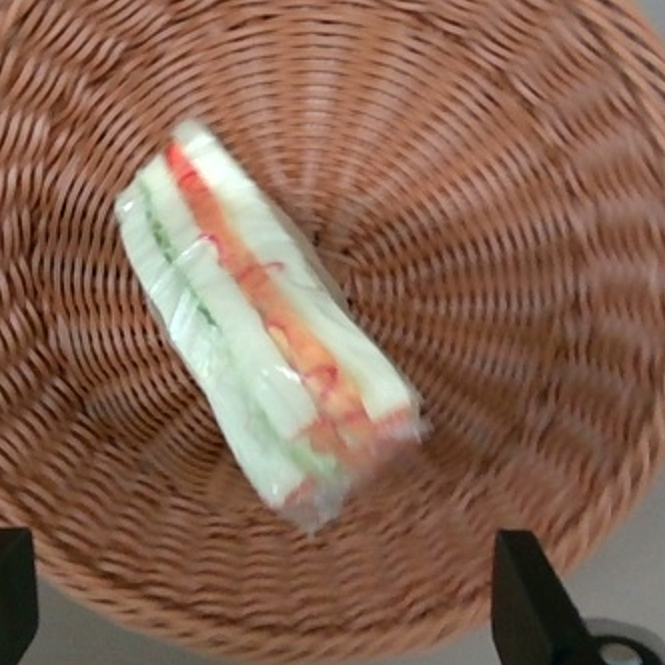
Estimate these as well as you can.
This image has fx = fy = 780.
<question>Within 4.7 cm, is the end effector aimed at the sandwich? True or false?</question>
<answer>true</answer>
